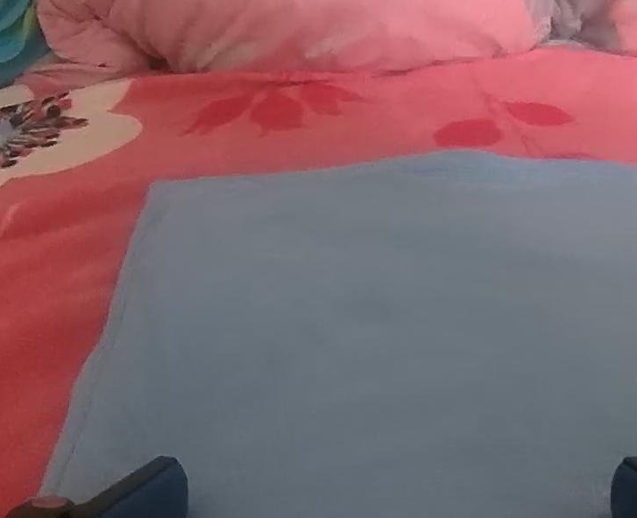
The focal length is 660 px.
camera depth of the spot at (390, 483)	15.2 centimeters
camera depth of the spot at (119, 319)	21.2 centimeters
camera depth of the spot at (193, 343)	20.1 centimeters
camera depth of the spot at (140, 27)	47.6 centimeters
camera depth of the spot at (122, 401)	17.9 centimeters
camera depth of the spot at (312, 372)	18.9 centimeters
